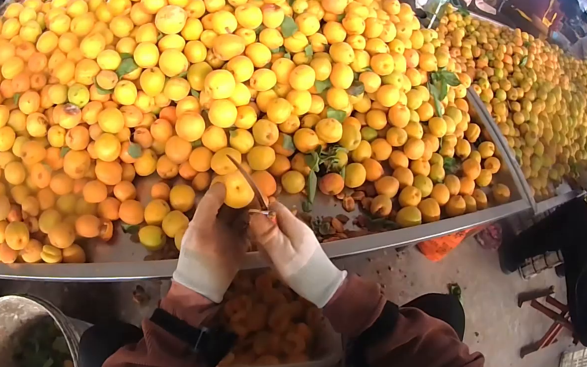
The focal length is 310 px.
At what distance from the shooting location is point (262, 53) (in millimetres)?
540

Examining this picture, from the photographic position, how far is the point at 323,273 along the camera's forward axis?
0.323 metres

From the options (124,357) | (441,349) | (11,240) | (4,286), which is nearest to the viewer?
(124,357)

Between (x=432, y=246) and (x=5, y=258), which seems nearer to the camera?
(x=5, y=258)

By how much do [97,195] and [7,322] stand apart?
456mm

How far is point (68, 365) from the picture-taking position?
475 mm

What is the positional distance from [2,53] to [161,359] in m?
0.613

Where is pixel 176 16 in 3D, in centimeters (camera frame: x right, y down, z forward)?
(-19.3, -29.3, 44.6)

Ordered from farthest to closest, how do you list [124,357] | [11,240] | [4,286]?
[4,286], [11,240], [124,357]

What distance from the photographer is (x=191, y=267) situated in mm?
315

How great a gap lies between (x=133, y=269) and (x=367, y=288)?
0.340 meters

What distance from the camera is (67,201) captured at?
1.423 ft

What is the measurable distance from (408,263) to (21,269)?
1046 mm

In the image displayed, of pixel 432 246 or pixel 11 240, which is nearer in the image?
pixel 11 240

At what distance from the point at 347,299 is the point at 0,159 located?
0.616m

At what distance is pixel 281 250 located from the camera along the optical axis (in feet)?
1.061

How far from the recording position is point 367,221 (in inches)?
21.99

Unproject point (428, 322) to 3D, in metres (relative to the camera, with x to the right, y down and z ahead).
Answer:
(0.167, 0.163, 0.314)

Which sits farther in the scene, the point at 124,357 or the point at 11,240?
the point at 11,240

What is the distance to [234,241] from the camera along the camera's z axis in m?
0.382

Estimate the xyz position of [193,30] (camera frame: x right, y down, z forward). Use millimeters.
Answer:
(-179, -289, 501)

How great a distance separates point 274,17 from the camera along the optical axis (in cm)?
51.3

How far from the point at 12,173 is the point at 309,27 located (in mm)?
638
